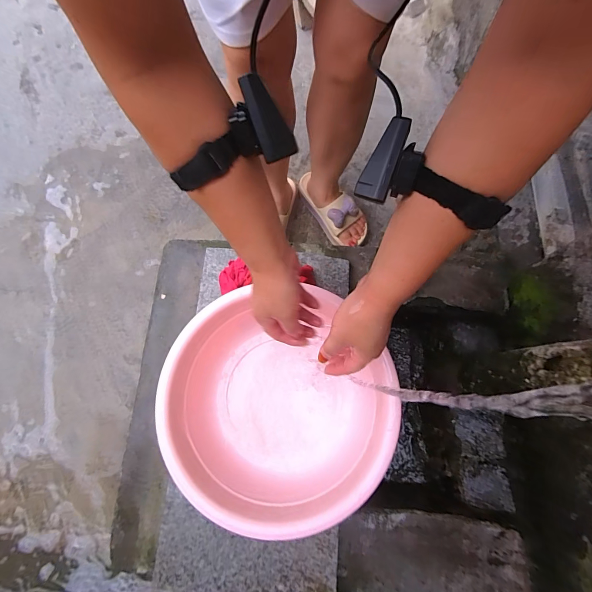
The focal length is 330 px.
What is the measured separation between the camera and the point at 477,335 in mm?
668

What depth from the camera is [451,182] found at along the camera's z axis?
0.254 m

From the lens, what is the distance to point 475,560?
1.726ft

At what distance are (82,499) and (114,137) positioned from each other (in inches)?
39.28

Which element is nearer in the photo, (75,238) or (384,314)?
(384,314)

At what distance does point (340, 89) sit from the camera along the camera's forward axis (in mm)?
530

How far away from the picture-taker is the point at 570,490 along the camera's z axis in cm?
47.4

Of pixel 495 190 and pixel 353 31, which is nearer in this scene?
pixel 495 190

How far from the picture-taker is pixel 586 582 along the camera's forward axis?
438 mm

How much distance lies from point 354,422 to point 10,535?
0.833m

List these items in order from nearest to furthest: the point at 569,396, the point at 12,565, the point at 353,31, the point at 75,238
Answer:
the point at 569,396 → the point at 353,31 → the point at 12,565 → the point at 75,238

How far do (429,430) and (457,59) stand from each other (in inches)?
37.81

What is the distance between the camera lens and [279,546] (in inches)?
20.92

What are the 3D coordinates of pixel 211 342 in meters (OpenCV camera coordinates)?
(-0.146, 0.081, 0.562)

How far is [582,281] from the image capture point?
45.9cm

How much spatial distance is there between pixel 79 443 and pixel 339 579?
2.158ft

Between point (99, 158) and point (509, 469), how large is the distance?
1291 millimetres

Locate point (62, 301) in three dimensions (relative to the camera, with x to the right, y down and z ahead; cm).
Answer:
(-63.2, 1.5, 87.8)

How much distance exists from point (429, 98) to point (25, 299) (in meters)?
1.264

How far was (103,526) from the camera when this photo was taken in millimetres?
746

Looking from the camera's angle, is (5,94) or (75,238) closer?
(75,238)

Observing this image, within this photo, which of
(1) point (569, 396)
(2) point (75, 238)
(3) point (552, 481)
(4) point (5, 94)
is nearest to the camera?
(1) point (569, 396)

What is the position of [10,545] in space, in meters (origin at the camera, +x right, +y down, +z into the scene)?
(-0.640, 0.558, 0.728)
